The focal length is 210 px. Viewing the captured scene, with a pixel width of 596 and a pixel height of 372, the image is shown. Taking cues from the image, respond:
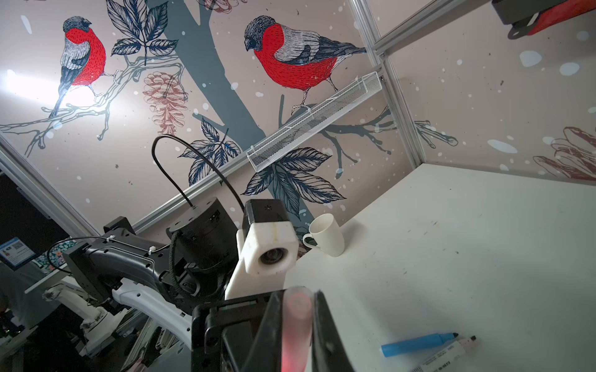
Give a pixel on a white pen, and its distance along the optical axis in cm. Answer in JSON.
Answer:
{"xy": [447, 352], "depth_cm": 30.7}

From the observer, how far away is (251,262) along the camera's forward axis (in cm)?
13.8

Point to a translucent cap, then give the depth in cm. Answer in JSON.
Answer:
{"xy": [296, 306], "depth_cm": 8.1}

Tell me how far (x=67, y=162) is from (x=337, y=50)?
0.839m

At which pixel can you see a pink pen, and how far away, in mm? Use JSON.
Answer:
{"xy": [288, 351], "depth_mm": 79}

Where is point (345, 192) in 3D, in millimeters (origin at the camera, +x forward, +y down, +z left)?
(787, 30, -187)

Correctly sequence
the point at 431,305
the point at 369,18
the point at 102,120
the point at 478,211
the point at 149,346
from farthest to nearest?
the point at 149,346 → the point at 369,18 → the point at 102,120 → the point at 478,211 → the point at 431,305

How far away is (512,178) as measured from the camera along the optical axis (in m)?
0.507

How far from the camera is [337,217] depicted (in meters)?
0.797

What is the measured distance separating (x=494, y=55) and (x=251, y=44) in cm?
60.8

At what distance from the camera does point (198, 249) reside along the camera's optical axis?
217 millimetres

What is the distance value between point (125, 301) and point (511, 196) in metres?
0.812

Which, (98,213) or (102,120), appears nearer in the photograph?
(102,120)

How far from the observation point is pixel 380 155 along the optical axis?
2.607 ft

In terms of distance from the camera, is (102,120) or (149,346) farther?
(149,346)

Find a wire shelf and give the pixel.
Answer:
(316, 117)

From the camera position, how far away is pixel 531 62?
419 millimetres

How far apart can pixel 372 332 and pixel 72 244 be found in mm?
534

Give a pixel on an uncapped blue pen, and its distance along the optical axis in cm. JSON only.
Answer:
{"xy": [416, 344], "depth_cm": 33.8}

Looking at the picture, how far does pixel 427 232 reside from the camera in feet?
1.683

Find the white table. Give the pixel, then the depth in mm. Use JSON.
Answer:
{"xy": [467, 242], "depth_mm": 440}

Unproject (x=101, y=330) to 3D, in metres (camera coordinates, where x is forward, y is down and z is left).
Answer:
(0.994, 0.651, 0.929)

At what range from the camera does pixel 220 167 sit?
0.663m
